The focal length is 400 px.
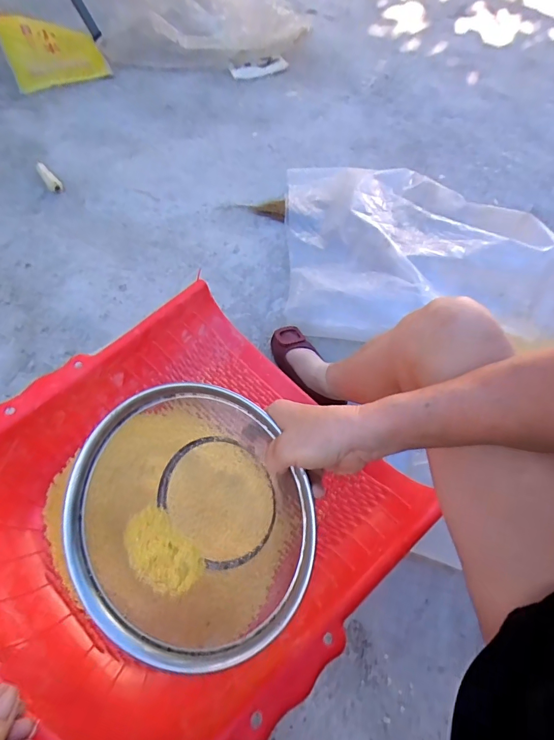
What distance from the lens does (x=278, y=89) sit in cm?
139.5

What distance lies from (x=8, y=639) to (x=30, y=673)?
0.043 m

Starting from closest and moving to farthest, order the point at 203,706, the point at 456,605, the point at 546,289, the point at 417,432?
the point at 417,432 → the point at 203,706 → the point at 456,605 → the point at 546,289

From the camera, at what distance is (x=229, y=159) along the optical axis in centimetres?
116.1

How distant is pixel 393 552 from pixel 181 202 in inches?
37.91

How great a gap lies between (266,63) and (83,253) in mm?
1022

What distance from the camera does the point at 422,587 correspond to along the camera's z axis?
67.3 cm

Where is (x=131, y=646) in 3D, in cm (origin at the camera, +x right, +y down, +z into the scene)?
(-13.1, 25.0, 35.8)

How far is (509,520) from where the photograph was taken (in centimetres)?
35.2

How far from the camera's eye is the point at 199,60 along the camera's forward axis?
4.483ft

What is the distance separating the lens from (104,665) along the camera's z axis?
1.369 feet

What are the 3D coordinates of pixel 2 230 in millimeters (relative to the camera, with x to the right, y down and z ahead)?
(-681, -346, 981)

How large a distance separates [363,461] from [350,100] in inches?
55.34

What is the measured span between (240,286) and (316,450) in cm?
65.6

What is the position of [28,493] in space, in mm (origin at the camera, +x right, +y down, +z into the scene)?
(-314, 155, 498)

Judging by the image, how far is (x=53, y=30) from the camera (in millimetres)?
1325

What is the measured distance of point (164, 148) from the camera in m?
1.146

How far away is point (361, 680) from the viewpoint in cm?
60.5

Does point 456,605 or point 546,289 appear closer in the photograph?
point 456,605

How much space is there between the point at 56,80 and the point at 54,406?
133.9cm

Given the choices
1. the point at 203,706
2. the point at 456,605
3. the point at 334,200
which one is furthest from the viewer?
the point at 334,200

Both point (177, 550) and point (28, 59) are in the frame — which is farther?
point (28, 59)
